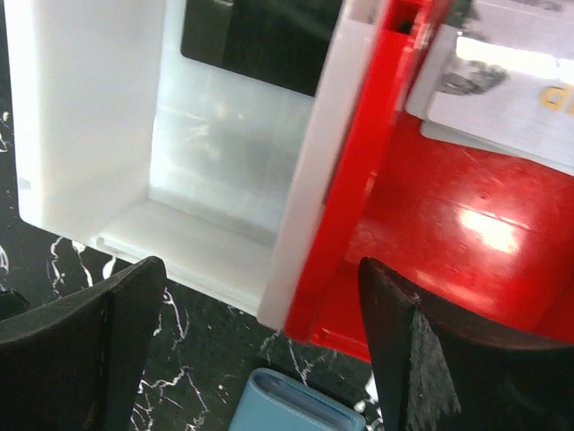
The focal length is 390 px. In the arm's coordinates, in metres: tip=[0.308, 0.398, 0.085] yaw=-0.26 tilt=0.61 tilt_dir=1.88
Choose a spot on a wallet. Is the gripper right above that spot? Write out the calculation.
Wallet: pixel (282, 406)
Spot straight below the gripper: (304, 212)
Gap right in the picture ≈ -0.007 m
Gap up in the picture ≈ -0.123 m
Picture right, in the arm's axes = (cos(yaw), sin(yaw)) = (cos(-0.26), sin(-0.26)) = (0.966, -0.257)
Picture up, in the arm's axes = (-sin(yaw), cos(yaw)) = (0.257, 0.966)
Move = gap right × picture right + gap up × picture up = -0.007 × (0.966, -0.257) + (-0.123) × (0.257, 0.966) = (-0.038, -0.117) m
Goal = tip + move = (0.308, 0.398) + (-0.038, -0.117) = (0.270, 0.281) m
Distance to move = √((-0.038)² + (-0.117)²) = 0.123 m
Lined up (within 0.02 m)? 0.123 ≥ 0.02, so no
